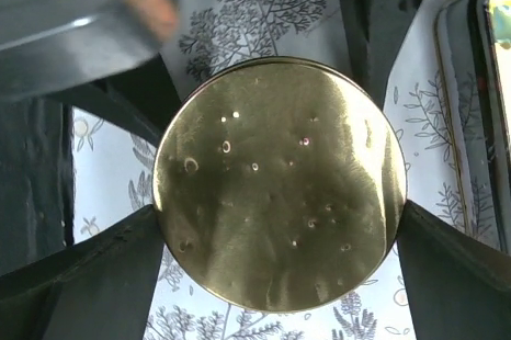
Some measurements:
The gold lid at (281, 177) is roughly three inches across.
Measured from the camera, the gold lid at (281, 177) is five inches away.
